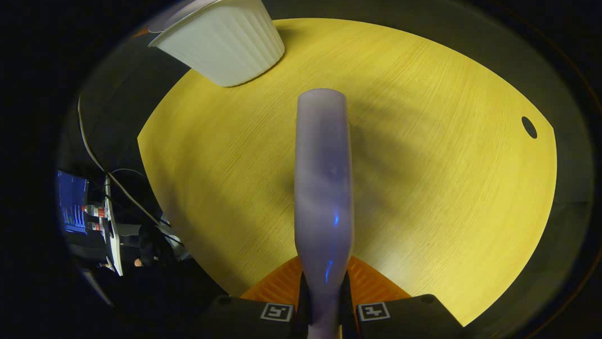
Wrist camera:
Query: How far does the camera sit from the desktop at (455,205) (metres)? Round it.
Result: The desktop at (455,205) appears at a camera distance of 0.11 m.
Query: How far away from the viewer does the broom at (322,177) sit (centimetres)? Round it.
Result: The range from the camera to the broom at (322,177) is 10 cm.
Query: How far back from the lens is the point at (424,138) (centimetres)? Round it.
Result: Along the camera's viewing axis, the point at (424,138) is 14 cm out.
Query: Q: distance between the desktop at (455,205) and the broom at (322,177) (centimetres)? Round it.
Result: Taking depth into account, the desktop at (455,205) and the broom at (322,177) are 13 cm apart.
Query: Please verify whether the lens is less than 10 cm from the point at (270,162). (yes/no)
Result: No.
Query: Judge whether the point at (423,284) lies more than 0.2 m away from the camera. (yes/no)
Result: No.
